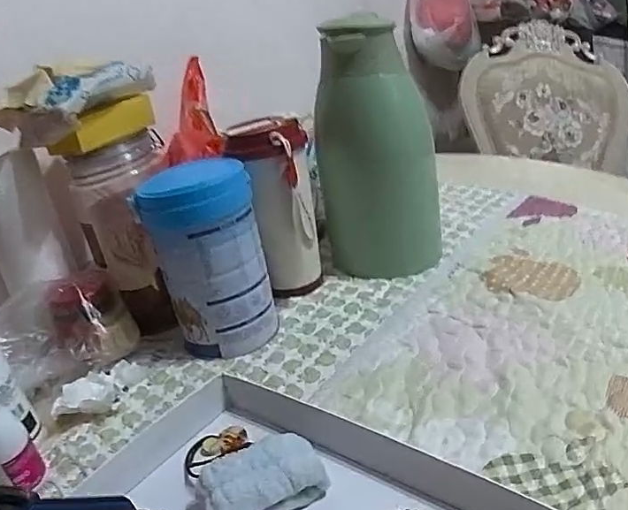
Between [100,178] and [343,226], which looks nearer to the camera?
[100,178]

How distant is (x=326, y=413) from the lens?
1.233 feet

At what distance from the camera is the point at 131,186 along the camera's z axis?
0.533m

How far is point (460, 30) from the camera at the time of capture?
1401mm

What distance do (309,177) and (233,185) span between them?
4.46 inches

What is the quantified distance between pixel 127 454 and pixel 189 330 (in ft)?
0.536

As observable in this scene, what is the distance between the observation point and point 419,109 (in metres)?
0.569

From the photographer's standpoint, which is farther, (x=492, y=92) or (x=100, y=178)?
(x=492, y=92)

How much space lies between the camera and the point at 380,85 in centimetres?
54.5

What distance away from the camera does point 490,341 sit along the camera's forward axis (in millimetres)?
480

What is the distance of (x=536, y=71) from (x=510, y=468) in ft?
4.375

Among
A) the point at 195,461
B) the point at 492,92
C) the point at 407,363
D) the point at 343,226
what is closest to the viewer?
the point at 195,461

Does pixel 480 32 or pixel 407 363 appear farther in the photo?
pixel 480 32

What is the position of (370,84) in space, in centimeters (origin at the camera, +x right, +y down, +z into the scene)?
(5.9, -17.9, 54.4)

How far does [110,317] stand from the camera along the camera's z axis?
1.708ft

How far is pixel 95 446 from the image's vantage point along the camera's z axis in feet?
1.381

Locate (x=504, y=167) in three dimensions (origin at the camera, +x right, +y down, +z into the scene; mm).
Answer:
(339, -173, 943)

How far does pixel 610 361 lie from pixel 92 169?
1.718 ft

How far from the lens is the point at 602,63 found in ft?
4.291

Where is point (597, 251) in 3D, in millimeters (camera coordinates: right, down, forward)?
(352, -25, 623)

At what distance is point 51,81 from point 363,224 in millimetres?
356

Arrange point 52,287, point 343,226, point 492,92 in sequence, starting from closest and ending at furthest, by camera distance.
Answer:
point 52,287 → point 343,226 → point 492,92

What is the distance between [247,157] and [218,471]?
309mm
